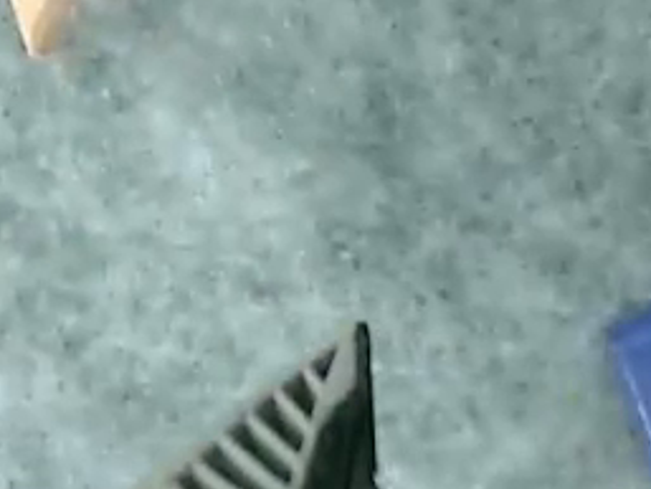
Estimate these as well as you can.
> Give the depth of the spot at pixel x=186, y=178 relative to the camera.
approx. 13.7 cm
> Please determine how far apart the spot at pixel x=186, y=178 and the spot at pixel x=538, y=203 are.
approx. 4.1 cm
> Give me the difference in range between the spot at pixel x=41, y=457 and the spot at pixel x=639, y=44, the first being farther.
approx. 2.9 cm
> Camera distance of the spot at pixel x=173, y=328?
approx. 14.2 cm
